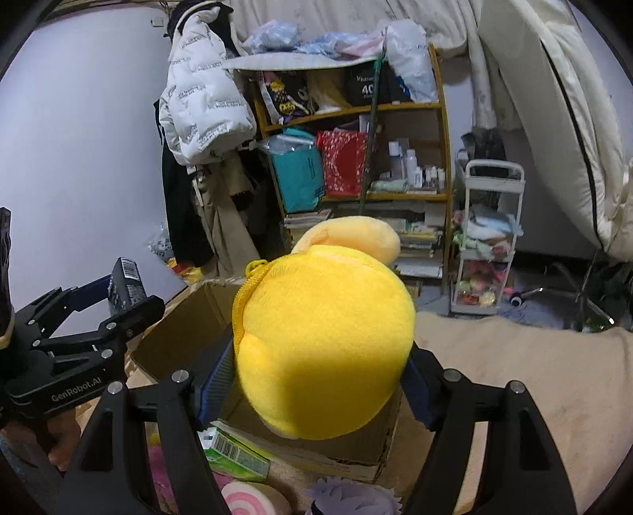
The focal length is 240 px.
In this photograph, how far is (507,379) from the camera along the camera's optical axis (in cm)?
19.9

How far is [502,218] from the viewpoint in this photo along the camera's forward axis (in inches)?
26.08

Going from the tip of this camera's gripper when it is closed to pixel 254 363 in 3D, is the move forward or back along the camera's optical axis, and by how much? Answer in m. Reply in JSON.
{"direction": "back", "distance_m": 0.045}

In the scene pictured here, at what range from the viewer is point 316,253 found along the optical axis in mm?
91

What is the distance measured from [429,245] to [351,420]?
3.004 ft

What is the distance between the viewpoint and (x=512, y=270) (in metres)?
0.906

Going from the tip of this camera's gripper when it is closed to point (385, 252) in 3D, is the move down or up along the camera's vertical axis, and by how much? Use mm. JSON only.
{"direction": "up", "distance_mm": 41}

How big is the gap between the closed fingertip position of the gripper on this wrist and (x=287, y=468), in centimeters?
17.1

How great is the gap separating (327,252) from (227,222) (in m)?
1.026

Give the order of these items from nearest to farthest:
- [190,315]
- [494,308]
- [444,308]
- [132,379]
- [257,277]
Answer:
1. [257,277]
2. [190,315]
3. [132,379]
4. [494,308]
5. [444,308]

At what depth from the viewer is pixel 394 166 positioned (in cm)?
84.5

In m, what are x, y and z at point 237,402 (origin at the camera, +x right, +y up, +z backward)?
(-0.093, -0.167, -0.249)

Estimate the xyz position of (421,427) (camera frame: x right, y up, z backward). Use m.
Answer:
(0.109, -0.167, -0.189)

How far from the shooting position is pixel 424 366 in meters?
0.078

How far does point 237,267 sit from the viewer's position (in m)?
1.143

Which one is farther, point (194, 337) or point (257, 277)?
point (194, 337)

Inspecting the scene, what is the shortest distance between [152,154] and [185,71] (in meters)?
0.533

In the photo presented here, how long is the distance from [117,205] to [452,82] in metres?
1.572

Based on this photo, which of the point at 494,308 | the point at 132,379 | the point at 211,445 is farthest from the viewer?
the point at 494,308

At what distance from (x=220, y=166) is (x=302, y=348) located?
104.5 centimetres

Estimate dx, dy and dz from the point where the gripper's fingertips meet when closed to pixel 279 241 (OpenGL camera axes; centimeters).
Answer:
(-17.4, 14.0, -103.5)

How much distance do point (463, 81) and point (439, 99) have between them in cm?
32.6

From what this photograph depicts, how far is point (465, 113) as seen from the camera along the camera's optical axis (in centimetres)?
72.9

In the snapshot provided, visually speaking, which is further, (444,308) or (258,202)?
(258,202)

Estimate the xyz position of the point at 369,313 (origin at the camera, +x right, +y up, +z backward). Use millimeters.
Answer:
(19, -18, -83)

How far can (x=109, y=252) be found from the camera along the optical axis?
835mm

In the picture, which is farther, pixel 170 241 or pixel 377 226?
pixel 170 241
